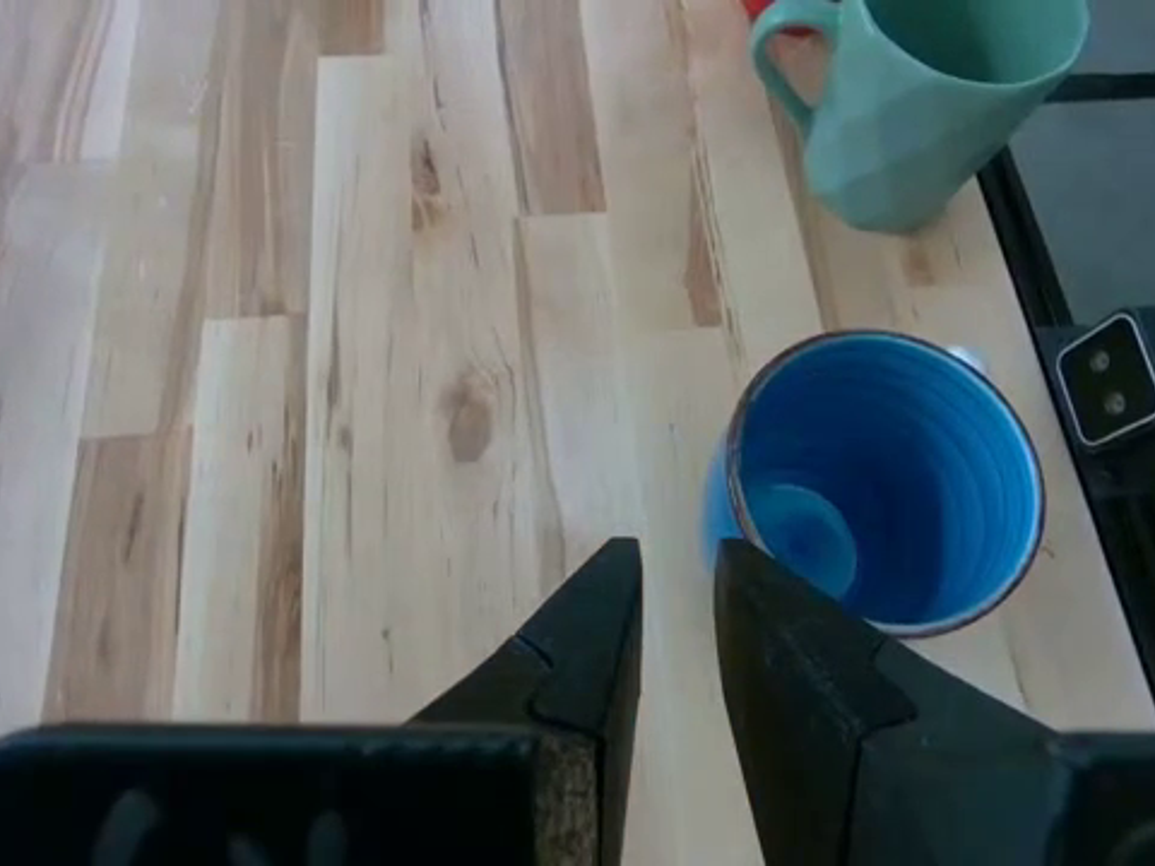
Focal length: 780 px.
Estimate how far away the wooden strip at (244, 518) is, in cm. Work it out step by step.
Physical size ≈ 4.3 cm
Opposite edges: (187, 516), (300, 520)
Size in the image = √((300 − 187)² + (520 − 516)²) = 113 px
Depth = focal length × physical size / size in the image = 780 × 4.3 / 113 = 29.7 cm
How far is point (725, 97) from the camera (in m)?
0.388
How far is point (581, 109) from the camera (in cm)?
37.9
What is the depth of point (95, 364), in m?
0.316
